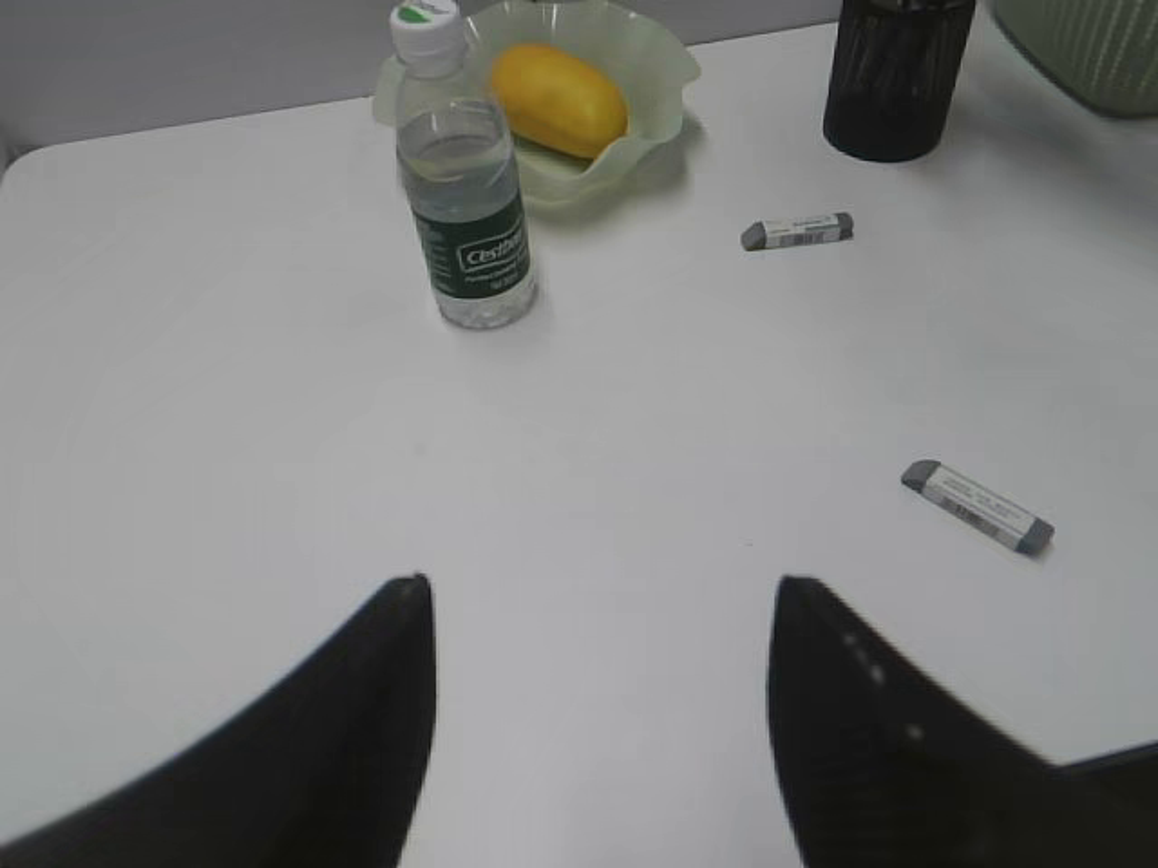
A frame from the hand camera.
When you look at this picture and think about how far things are from the camera, which would you say is nearer, the pen holder @ (898, 46) or the grey-and-white eraser @ (938, 483)?
=> grey-and-white eraser
Would you say the mango is wider than 0.05 m? Return a boolean.
=> true
What is the distance between the camera and the mango, in m?
=> 0.577
